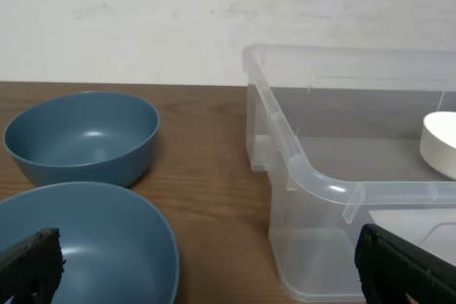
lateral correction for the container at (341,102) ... Right.
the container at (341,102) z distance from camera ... 42.0 centimeters.
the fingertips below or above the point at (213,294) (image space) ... Above.
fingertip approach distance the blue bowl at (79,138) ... 29.0 centimeters.
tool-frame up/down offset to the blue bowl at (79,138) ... 11.3 centimeters down.
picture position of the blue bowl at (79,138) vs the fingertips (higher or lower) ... Higher.
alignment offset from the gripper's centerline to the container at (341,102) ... 18.9 centimeters right; 7.5 centimeters down.
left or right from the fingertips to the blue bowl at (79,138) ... Left.
